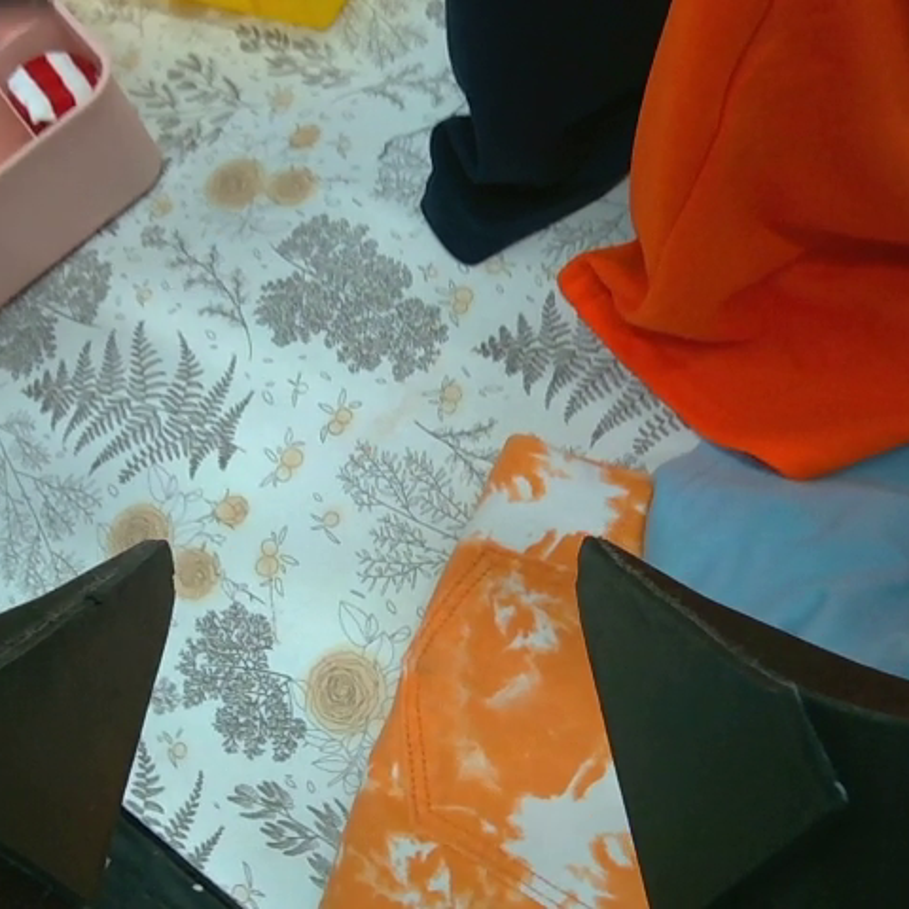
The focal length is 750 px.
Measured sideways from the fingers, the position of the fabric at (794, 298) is eighteen centimetres right.
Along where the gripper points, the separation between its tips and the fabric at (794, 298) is nineteen centimetres.
